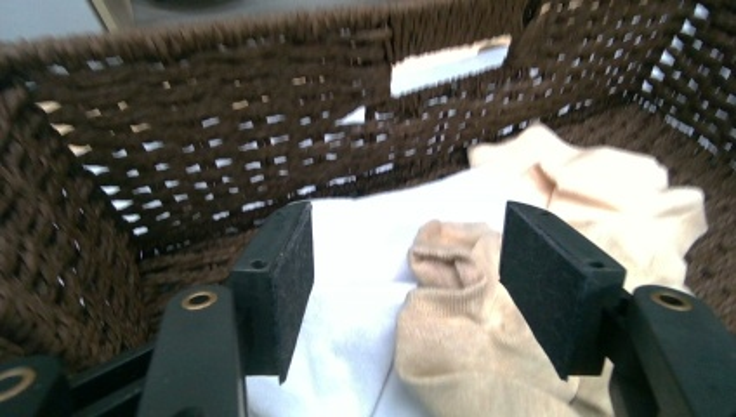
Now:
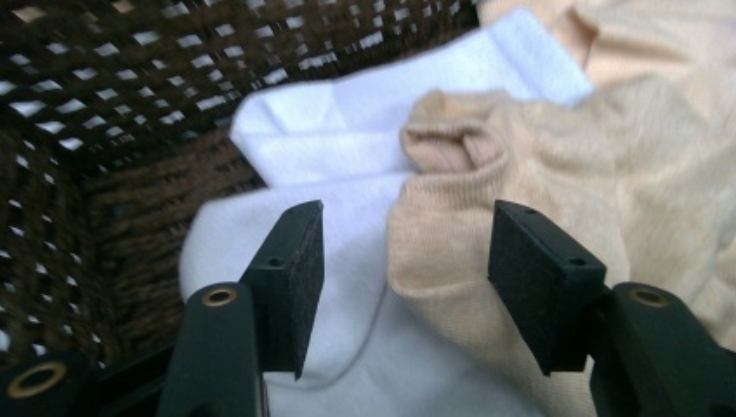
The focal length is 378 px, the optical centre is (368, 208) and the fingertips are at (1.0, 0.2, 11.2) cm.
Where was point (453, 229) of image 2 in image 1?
[445, 332]
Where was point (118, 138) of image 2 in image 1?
[176, 228]
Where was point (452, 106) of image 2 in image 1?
[446, 234]
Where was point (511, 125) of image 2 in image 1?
[490, 255]
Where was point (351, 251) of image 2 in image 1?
[362, 342]
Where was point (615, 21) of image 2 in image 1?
[569, 177]
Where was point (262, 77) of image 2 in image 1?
[297, 189]
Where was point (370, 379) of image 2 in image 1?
out of view
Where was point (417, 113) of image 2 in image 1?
[421, 239]
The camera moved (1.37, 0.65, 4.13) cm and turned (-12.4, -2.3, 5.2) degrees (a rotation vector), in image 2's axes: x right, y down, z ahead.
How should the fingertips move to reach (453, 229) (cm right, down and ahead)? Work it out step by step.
Same point in image 1: (445, 332)
Lens distortion: small
With the camera's turn undone = (445, 332) rotated by (12.4, 2.3, -5.2) degrees = (464, 239)
Parallax in x = 464 - 453 = 11 px
Pixels from centre = 464 - 368 = 96 px
Depth = (focal length × move right - pixels from centre × move ahead) / parallax = (378 × 1.37 - 96 × 4.13) / 11 = (517.86 - 396.48) / 11 = 121.38 / 11 = 11.0 cm
Right of the camera = (x - centre x) × depth / focal length = (453 - 368) × 11.0 / 378 = 2.5 cm
Down from the camera = (y - centre y) × depth / focal length = (229 - 208) × 11.0 / 378 = 0.6 cm
From the fingertips = (right, down, depth) - fingertips = (2.5, 0.6, 11.0) - (1.0, 0.2, 11.2) = (1.5, 0.4, -0.2) cm
Between the fingers? yes
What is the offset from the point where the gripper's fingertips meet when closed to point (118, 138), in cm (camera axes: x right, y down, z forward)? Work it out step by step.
Same point in image 1: (176, 228)
Lens distortion: small
With the camera's turn undone = (176, 228) rotated by (12.4, 2.3, -5.2) degrees = (192, 163)
Parallax in x = 192 - 118 = 74 px
Pixels from centre = 192 - 368 = -176 px
Depth = (focal length × move right - pixels from centre × move ahead) / parallax = (378 × 1.37 - (-176) × 4.13) / 74 = (517.86 - (-726.88)) / 74 = 1244.74 / 74 = 16.8 cm
Right of the camera = (x - centre x) × depth / focal length = (118 - 368) × 16.8 / 378 = -11.1 cm
Down from the camera = (y - centre y) × depth / focal length = (138 - 208) × 16.8 / 378 = -3.1 cm
From the fingertips = (right, down, depth) - fingertips = (-11.1, -3.1, 16.8) - (1.0, 0.2, 11.2) = (-12.1, -3.3, 5.6) cm
Between the fingers? no
